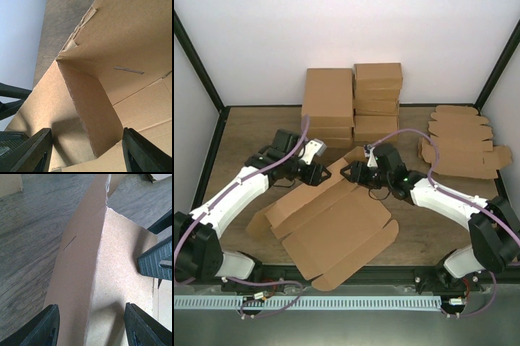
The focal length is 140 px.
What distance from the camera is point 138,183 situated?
1.296ft

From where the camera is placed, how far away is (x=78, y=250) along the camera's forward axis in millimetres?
131

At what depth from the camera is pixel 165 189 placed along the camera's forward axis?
0.430 m

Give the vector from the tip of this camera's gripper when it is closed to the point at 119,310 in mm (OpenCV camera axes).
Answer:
(18, -1, -2)

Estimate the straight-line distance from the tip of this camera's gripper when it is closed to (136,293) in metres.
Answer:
0.037

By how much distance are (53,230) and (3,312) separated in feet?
0.542

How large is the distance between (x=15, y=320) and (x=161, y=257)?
22.8cm

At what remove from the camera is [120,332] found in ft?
0.299

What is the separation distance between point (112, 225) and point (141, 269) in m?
0.040

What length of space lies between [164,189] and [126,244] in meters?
0.442

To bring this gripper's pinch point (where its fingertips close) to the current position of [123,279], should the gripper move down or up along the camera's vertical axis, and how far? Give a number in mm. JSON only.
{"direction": "up", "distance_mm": 22}

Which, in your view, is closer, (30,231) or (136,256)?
(136,256)

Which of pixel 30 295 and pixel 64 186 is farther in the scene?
pixel 64 186

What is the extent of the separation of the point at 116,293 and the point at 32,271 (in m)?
0.192

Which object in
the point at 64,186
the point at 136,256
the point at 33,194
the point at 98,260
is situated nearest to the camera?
the point at 98,260

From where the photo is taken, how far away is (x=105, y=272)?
92 mm

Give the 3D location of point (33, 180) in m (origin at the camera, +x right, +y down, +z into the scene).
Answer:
(-0.108, -0.166, 0.296)

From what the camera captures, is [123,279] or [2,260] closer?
[123,279]

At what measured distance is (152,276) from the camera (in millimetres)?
103

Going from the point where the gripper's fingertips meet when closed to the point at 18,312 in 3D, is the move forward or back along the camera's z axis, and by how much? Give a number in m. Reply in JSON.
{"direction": "forward", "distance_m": 0.131}

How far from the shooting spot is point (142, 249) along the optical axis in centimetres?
11.6

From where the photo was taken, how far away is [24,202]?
277 mm

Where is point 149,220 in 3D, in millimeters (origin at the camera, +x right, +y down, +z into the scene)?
(172, -107, 371)

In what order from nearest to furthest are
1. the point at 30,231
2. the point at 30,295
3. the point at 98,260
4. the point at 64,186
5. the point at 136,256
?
the point at 98,260 → the point at 136,256 → the point at 30,295 → the point at 30,231 → the point at 64,186

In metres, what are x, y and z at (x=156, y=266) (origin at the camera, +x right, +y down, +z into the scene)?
(0.051, 0.005, 0.099)

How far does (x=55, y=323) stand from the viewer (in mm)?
92

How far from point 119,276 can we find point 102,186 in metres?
0.079
